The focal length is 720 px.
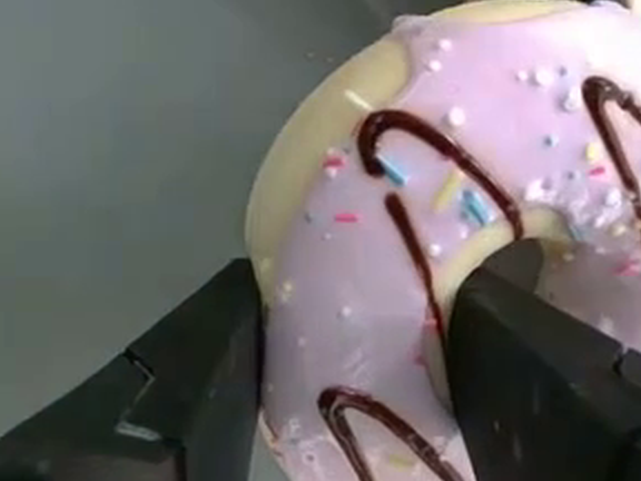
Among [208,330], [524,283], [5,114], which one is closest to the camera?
[208,330]

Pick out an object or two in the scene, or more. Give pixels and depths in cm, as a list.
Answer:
- donut (357, 301): 9.0 cm

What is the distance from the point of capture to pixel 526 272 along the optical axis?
102 mm

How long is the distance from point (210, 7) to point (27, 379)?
0.284 feet

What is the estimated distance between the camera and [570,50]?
89mm

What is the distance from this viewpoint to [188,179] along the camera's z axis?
0.153 metres

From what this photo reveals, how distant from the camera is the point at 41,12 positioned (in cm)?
14.2

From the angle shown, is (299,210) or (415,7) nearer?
(299,210)

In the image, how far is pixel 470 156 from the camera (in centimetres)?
8.8

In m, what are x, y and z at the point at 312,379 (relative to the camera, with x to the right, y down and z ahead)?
(-0.001, 0.017, 0.092)

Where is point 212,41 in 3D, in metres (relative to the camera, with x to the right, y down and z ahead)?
(-0.023, -0.043, 0.151)

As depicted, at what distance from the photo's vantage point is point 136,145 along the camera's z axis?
0.492 feet

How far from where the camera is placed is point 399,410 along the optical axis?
9.4 cm

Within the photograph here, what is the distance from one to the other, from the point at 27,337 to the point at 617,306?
0.370 feet

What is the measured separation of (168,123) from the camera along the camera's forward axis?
0.495 ft

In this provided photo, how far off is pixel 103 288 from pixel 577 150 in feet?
0.333

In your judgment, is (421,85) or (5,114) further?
(5,114)

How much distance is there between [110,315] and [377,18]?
0.084 metres
